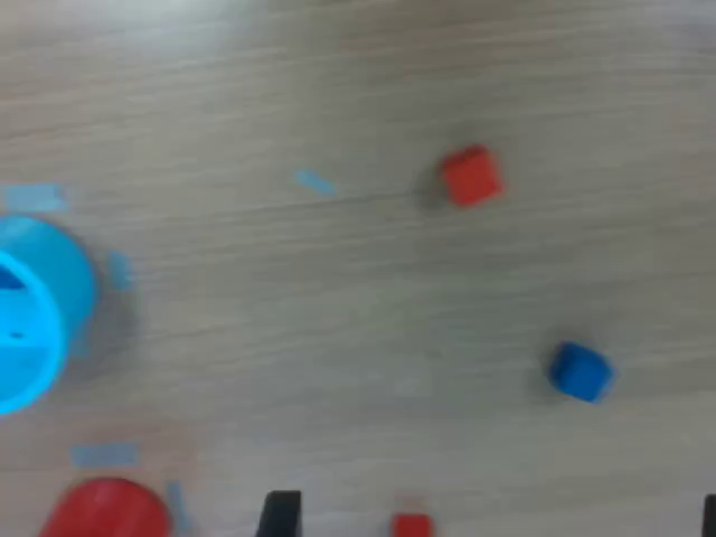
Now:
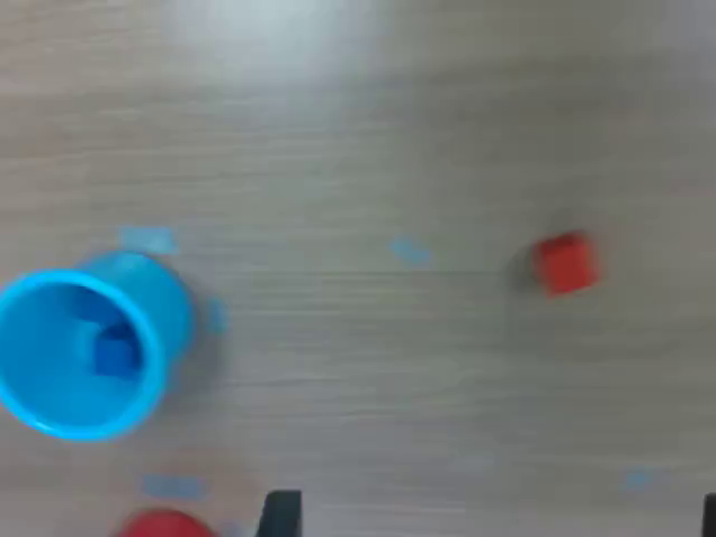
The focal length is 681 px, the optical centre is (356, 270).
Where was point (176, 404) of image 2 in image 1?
[90, 368]
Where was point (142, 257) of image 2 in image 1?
[29, 217]
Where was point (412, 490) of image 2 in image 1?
[345, 421]
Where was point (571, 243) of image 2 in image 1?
[475, 154]
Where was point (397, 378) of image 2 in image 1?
[317, 312]
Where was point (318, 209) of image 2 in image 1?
[212, 146]
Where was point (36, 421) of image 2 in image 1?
out of view
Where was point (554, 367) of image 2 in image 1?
[469, 281]
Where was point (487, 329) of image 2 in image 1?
[400, 252]
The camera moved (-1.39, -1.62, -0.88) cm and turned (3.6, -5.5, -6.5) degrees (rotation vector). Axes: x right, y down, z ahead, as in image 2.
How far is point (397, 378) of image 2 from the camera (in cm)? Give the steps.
Same point in image 1: (317, 312)
Lens distortion: small
With the camera's turn undone = (317, 312) rotated by (-3.6, 5.5, 6.5) degrees = (375, 354)
Shift in y = 354 - 378 = -24 px
Pixels from centre = 354 - 270 = 84 px
Depth = (focal length * move down - pixels from centre * move ahead) / shift = (681 * (-1.62) - 84 * (-0.88)) / (-24) = (-1103.22 - (-73.92)) / (-24) = -1029.3 / (-24) = 42.9 cm
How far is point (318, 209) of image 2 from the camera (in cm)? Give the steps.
Same point in image 1: (212, 146)
Lens distortion: small
With the camera's turn undone = (212, 146) rotated by (-3.6, 5.5, 6.5) degrees = (292, 180)
Shift in y = 180 - 209 = -29 px
Pixels from centre = 180 - 270 = -90 px
Depth = (focal length * move down - pixels from centre * move ahead) / shift = (681 * (-1.62) - (-90) * (-0.88)) / (-29) = (-1103.22 - 79.2) / (-29) = -1182.42 / (-29) = 40.8 cm
